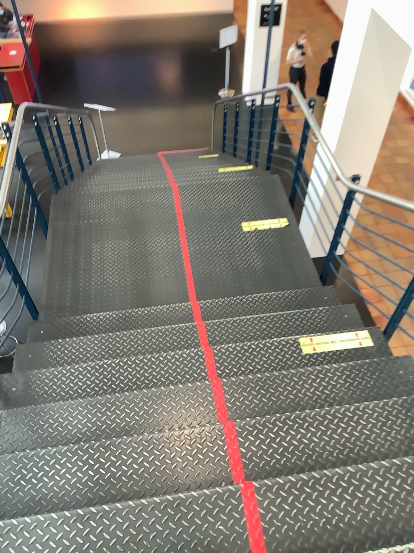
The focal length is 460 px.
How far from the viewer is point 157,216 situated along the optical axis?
4.05 meters

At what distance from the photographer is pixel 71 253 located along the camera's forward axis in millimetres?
3758

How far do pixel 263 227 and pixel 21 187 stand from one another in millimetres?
1938

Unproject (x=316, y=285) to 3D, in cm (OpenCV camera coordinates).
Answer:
(83, 11, 341)

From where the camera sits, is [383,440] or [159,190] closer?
[383,440]

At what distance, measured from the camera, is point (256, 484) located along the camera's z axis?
5.38 feet

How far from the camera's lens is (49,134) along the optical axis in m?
4.67

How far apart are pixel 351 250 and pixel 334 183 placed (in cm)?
52

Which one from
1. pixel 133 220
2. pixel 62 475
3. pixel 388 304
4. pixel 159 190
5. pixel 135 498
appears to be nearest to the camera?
pixel 135 498

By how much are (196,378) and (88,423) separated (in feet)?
1.89

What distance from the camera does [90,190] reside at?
14.7ft

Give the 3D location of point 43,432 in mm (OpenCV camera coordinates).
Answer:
(-735, 726, 2055)

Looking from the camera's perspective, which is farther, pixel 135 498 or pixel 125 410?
pixel 125 410

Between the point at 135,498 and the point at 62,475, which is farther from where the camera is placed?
the point at 62,475

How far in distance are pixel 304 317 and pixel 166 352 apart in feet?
3.04

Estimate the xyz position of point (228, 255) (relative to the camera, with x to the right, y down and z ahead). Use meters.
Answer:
(0.19, -0.13, 3.77)

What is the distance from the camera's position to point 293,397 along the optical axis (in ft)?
7.05

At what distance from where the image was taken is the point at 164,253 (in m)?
3.75

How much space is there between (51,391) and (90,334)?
1.93 feet

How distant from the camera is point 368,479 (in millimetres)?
1636

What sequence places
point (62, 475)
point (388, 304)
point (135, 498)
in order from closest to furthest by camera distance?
point (135, 498) → point (62, 475) → point (388, 304)

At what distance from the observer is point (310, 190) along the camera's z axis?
377 centimetres

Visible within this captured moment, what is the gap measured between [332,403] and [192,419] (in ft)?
2.11
